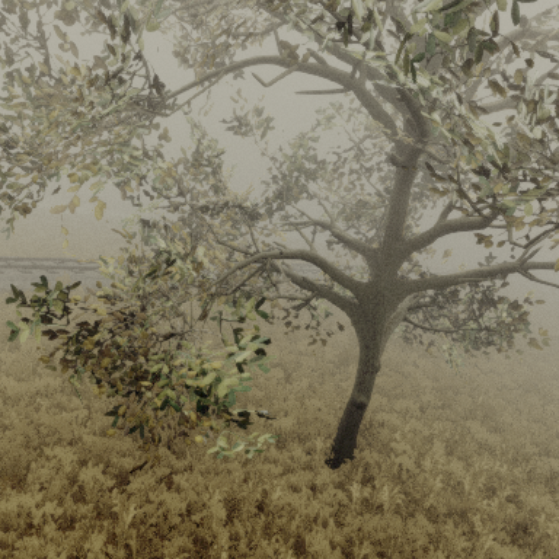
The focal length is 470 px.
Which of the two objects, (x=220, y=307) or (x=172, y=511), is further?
(x=220, y=307)

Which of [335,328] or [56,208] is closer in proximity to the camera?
[56,208]

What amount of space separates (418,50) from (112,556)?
30.5 ft

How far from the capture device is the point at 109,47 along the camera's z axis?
14.7ft

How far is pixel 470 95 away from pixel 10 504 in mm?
10130

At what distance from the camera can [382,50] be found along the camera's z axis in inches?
229

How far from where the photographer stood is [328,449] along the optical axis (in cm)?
956

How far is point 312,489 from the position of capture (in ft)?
29.0

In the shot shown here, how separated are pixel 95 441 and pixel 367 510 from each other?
476 cm

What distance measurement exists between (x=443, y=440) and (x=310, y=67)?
8548 mm

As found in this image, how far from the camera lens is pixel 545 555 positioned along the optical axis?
27.6 feet

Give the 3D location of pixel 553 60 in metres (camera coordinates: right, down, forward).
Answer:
(2.99, -2.42, 5.44)

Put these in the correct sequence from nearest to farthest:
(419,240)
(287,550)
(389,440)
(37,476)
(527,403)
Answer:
(287,550), (37,476), (419,240), (389,440), (527,403)

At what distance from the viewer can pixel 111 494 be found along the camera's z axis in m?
7.44

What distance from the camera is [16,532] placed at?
5.97 meters

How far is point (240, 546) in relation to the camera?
655cm

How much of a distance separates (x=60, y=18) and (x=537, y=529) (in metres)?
11.3

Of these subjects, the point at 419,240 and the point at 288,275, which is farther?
the point at 288,275

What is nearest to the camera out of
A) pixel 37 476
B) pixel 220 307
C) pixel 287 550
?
pixel 287 550

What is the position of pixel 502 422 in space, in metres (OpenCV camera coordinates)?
(5.94, 3.87, 13.43)

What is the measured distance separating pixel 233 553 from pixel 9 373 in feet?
22.3
